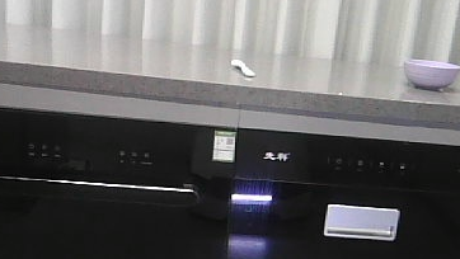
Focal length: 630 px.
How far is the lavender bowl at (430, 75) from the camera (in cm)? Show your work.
Physical span ≈ 11.3 cm
Opposite edges: (404, 73), (455, 78)
Apparent span = √((455 − 404)² + (78 − 73)²) = 51 px
Depth = focal length × physical span ÷ apparent span = 630 × 11.3 ÷ 51 = 139.6 cm
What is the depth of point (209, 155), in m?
1.286
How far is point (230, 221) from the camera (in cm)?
133.8
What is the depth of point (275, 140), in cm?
129.0
